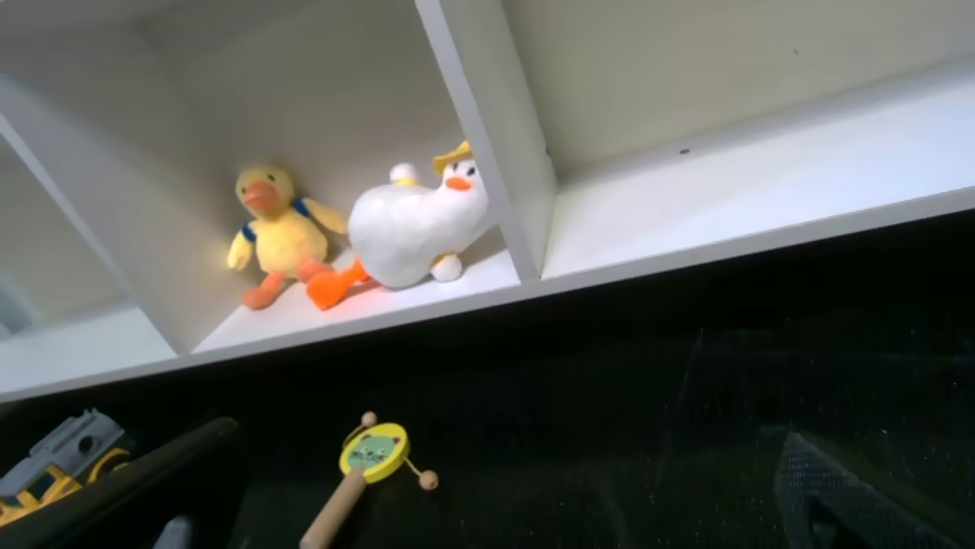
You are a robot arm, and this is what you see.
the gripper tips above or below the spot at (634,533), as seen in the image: above
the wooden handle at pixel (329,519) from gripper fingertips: 26 cm
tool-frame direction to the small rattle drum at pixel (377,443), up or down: down
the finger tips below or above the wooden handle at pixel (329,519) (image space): above
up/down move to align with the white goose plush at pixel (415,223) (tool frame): down: 6 cm
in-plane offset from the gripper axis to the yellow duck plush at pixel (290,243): left: 19 cm, down: 12 cm
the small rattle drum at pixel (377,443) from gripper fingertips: 29 cm
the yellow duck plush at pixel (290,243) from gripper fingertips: 41 cm
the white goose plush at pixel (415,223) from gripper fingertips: 26 cm
